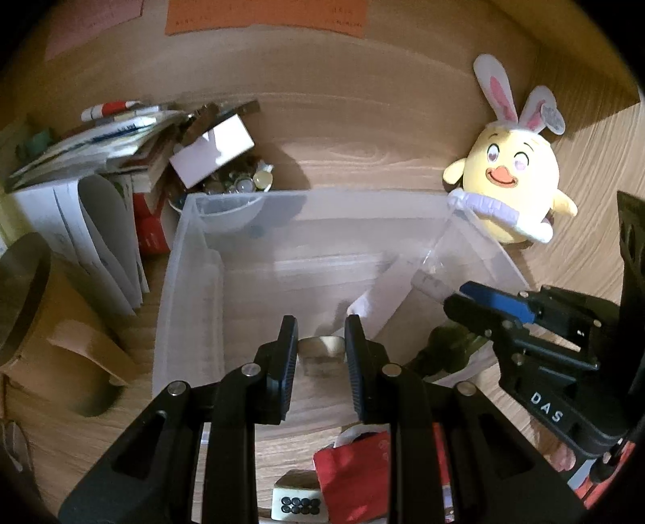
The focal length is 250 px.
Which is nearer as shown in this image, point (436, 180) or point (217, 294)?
point (217, 294)

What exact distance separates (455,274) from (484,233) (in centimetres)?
6.1

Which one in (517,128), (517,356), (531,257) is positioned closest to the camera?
(517,356)

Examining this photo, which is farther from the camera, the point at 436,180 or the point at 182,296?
the point at 436,180

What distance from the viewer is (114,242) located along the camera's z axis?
0.438 feet

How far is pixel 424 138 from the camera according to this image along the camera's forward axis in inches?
11.94

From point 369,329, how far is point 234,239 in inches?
5.33

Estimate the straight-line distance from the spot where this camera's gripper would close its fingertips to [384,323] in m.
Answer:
0.084

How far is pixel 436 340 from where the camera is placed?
0.169 meters

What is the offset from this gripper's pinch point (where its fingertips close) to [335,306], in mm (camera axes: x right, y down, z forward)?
(11, 4, 78)

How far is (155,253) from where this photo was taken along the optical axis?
0.666 ft

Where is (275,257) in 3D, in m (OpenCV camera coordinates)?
(-0.045, -0.003, 0.231)

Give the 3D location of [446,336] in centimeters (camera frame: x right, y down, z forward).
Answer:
(9.4, 5.8, 16.7)

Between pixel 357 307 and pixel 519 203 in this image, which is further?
pixel 519 203

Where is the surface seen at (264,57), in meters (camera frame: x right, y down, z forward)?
(-0.059, -0.207, 0.185)

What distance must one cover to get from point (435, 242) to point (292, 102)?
0.748 ft

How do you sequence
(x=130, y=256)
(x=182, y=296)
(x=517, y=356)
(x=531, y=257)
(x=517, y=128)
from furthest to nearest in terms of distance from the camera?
(x=531, y=257), (x=517, y=128), (x=130, y=256), (x=182, y=296), (x=517, y=356)

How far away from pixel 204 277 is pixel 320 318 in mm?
98

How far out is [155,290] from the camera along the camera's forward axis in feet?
0.624

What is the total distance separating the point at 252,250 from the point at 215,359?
10.5 cm

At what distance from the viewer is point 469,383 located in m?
0.065

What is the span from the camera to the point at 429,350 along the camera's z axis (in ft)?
0.548

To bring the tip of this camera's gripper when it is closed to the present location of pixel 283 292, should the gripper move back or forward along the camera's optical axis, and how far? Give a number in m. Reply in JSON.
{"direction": "forward", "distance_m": 0.081}

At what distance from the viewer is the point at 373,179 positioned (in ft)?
1.112

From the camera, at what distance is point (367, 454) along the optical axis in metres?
0.106

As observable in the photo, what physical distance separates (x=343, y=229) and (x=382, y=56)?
213 millimetres

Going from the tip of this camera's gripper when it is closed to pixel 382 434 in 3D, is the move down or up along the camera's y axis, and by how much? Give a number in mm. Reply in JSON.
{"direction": "down", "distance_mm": 66}
